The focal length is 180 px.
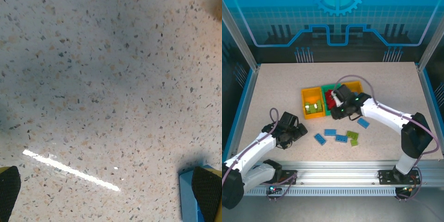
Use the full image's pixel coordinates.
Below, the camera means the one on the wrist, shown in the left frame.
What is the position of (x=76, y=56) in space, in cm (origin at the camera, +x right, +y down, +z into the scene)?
(-2.2, -3.5, 11.5)

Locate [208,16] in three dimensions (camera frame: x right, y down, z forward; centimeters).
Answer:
(7.4, -7.1, 13.8)

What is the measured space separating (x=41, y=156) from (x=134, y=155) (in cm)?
7.2

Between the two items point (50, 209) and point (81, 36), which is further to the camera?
point (50, 209)

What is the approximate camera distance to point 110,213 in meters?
0.154

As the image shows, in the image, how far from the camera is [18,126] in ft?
0.373

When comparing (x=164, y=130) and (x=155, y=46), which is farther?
(x=164, y=130)

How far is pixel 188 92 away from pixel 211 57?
3.4 centimetres

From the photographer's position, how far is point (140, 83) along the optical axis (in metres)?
0.134

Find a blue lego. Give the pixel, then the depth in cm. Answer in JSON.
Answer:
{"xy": [187, 194], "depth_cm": 16.5}

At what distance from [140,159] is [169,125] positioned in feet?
0.120

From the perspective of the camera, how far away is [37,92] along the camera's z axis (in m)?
0.112

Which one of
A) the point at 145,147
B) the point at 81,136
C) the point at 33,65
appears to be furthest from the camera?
the point at 145,147

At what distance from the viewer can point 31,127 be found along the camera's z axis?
116 mm

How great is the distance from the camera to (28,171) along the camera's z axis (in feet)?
0.403

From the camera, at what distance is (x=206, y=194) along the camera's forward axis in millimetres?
83

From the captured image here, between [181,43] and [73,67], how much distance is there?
0.272ft

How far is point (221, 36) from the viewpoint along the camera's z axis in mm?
146
